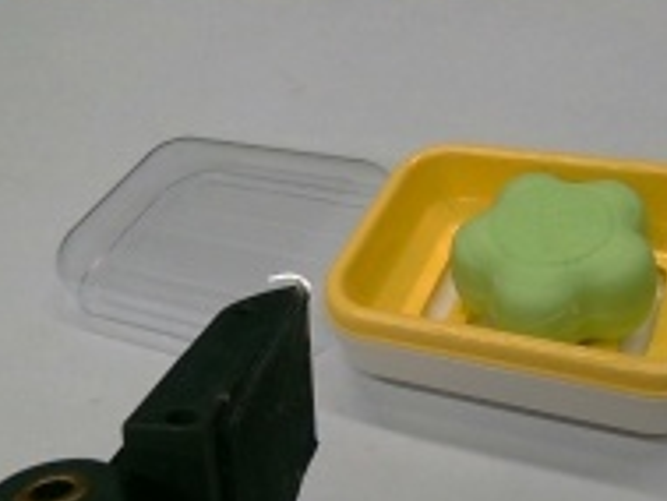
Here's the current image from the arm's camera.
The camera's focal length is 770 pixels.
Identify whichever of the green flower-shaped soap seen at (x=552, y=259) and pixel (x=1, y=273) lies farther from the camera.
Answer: Pixel (x=1, y=273).
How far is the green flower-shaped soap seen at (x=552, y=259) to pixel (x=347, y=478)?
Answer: 9.4 centimeters.
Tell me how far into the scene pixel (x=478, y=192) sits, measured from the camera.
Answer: 29.0 centimeters.
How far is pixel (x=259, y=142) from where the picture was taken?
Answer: 39.6 centimeters.
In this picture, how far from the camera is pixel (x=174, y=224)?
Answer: 36.4 centimeters.
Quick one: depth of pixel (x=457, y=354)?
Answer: 22.5 centimeters.
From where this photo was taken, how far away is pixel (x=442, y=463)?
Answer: 23.3 centimeters.
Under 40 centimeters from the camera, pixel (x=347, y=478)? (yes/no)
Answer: Yes.
